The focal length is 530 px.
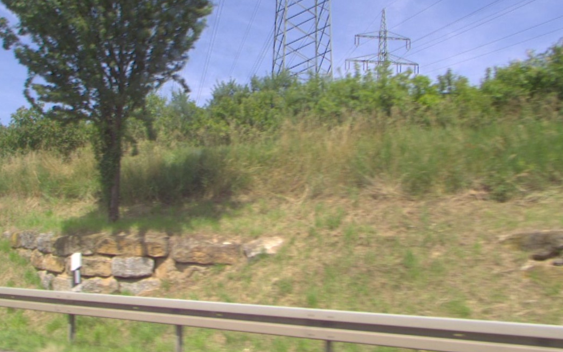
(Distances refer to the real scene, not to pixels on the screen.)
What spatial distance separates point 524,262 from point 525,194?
2.02 m

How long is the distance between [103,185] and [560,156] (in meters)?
10.3

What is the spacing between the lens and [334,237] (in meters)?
9.48

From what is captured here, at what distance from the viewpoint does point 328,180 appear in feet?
36.9

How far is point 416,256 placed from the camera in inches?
331

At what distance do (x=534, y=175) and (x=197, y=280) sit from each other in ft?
20.0

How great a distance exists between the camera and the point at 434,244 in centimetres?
866

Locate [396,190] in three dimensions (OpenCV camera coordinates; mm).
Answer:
(2177, 272, 10258)

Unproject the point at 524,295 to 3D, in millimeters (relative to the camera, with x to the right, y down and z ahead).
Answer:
(3159, 1505, 7008)

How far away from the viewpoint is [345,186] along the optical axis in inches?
430

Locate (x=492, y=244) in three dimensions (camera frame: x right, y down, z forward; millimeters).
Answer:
(3175, 1011, 8164)

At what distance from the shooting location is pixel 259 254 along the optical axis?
30.8ft

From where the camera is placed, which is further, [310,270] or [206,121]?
[206,121]

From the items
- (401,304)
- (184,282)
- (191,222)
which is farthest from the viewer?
(191,222)

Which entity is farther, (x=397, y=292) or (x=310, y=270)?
(x=310, y=270)

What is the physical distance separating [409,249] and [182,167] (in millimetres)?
6576

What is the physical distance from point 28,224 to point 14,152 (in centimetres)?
595

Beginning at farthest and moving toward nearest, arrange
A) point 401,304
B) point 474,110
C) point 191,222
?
1. point 474,110
2. point 191,222
3. point 401,304

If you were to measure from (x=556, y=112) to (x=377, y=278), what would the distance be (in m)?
4.63

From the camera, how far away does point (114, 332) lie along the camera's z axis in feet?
27.5

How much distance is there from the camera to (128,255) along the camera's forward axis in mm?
9882

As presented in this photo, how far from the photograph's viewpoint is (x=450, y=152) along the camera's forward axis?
10.6m

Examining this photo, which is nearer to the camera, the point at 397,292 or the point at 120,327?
the point at 397,292
